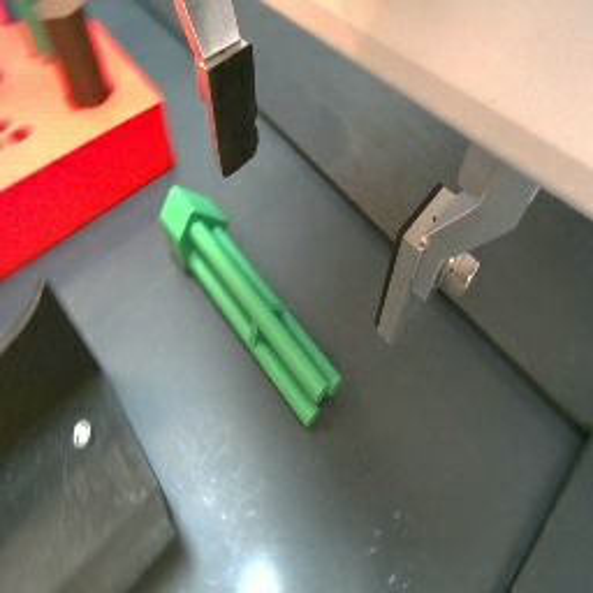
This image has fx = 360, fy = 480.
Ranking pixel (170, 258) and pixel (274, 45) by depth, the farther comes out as pixel (274, 45).
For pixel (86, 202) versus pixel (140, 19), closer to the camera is pixel (86, 202).
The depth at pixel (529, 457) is 21.4 cm.
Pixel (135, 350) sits 24.2 cm from the camera.
